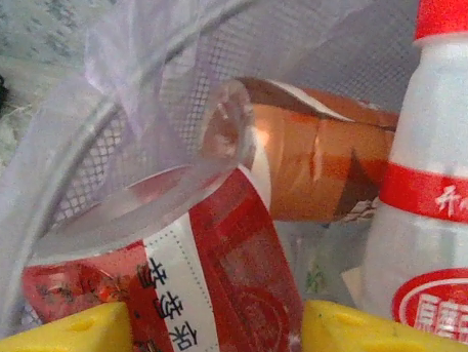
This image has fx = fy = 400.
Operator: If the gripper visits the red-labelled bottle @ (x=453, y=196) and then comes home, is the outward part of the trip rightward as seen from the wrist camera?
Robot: yes
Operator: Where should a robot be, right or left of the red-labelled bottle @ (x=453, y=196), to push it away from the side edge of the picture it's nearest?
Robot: right
